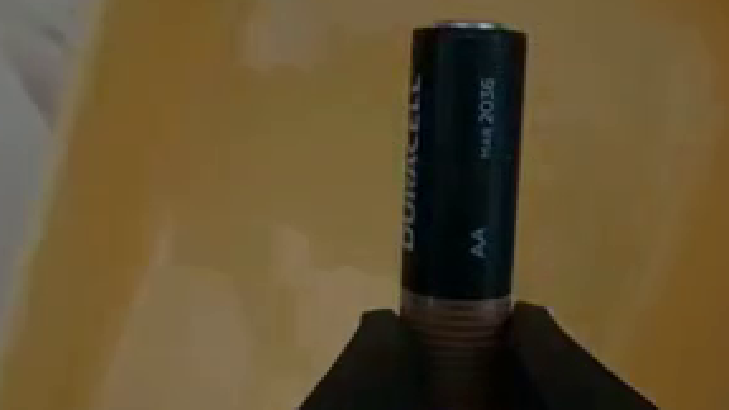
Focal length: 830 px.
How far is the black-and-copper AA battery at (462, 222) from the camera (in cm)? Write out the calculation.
Physical size ~ 1.3 cm
Edge pixels: (402, 219), (514, 225)
Size in pixels = sqrt((514 - 402)**2 + (225 - 219)**2) = 112 px
Distance = focal length * physical size / size in pixels = 830 * 1.3 / 112 = 9.6 cm
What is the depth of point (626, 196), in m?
0.193
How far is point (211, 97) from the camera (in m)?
0.192
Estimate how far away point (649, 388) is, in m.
0.199
